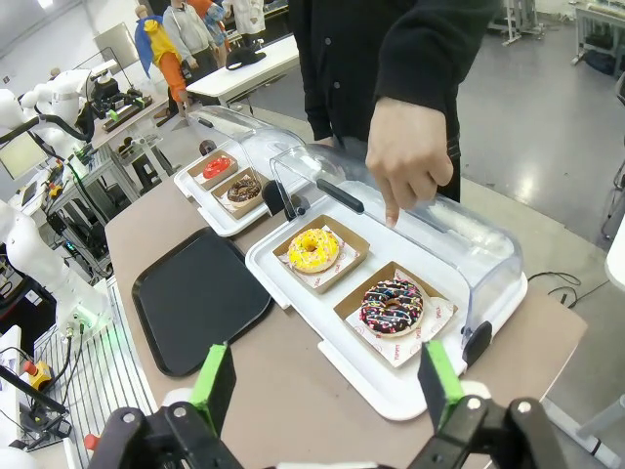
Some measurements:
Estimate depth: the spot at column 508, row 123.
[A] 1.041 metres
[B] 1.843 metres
[B] 1.843 metres
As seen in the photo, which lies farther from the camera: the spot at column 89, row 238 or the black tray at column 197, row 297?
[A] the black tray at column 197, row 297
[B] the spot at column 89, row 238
[B] the spot at column 89, row 238
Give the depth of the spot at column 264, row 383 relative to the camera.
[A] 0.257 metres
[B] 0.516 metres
[B] 0.516 metres
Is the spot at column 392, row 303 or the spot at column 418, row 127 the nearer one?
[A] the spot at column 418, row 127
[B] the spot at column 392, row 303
[A] the spot at column 418, row 127
